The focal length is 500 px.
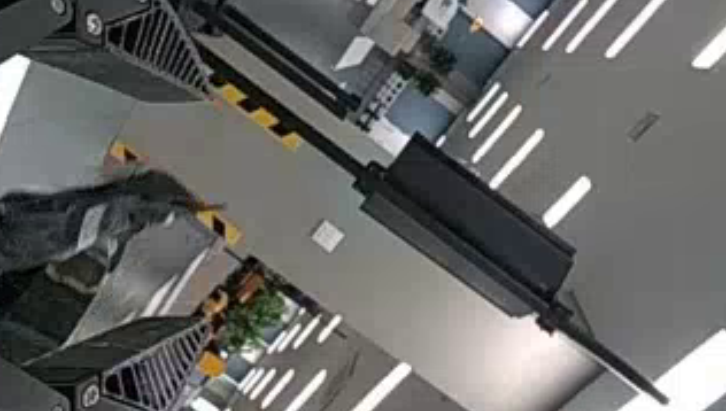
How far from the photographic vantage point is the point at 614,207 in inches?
135.80

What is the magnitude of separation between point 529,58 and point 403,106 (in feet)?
13.602

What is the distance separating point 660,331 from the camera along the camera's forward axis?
91.19 inches

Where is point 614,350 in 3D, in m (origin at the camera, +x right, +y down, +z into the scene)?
(1.312, 0.756, 2.530)

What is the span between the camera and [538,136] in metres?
6.154

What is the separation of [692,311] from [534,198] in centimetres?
279.5

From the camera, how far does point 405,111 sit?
13.619 meters

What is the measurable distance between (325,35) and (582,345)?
3.972 metres

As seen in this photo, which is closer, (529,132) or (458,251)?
(458,251)

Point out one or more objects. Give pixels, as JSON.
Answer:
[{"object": "package", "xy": [74, 221]}]

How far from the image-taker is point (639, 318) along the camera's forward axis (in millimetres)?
2507

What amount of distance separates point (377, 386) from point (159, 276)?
8.721 feet

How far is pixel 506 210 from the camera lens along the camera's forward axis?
1.677 metres

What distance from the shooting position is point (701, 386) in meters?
1.918

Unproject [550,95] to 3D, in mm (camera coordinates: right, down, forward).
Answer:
(2654, -1565, 6949)

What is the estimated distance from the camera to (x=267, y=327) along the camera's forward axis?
9762 millimetres

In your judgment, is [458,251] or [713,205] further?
[713,205]

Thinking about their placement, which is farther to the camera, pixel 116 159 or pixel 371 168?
pixel 116 159
